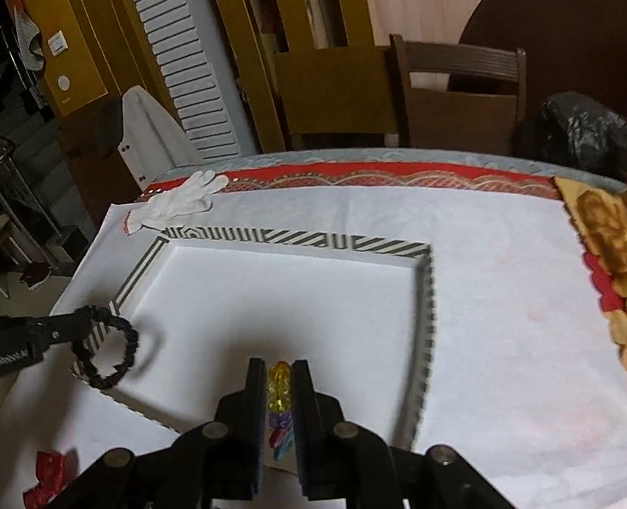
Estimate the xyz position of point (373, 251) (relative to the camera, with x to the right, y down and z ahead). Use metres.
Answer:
(0.063, -0.004, 0.326)

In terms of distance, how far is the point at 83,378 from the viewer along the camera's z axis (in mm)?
249

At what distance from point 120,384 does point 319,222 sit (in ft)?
1.00

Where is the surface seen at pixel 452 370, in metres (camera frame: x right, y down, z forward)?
(0.125, 0.097, 0.245)

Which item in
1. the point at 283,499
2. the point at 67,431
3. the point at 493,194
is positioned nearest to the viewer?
the point at 283,499

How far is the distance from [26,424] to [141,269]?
0.27 m

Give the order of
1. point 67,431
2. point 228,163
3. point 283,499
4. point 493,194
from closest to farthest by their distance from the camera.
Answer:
point 283,499, point 67,431, point 493,194, point 228,163

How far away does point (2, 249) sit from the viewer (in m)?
1.87

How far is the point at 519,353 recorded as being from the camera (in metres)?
0.24

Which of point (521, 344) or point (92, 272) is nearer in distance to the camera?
point (521, 344)

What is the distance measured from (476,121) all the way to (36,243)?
102.67 inches

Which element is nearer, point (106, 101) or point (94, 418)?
point (94, 418)

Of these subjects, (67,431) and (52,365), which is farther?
(52,365)

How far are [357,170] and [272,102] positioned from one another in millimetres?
628

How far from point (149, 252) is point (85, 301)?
0.14 meters

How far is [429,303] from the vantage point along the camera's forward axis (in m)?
0.26

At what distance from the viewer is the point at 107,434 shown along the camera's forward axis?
0.740 ft

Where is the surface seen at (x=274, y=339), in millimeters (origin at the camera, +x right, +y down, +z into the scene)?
(-36, 80, 290)

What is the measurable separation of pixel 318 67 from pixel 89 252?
0.76m

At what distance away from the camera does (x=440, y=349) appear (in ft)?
0.86

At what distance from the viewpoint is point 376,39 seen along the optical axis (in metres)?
0.83

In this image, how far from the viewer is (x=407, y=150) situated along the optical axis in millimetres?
523

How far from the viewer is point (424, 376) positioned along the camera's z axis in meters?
0.21
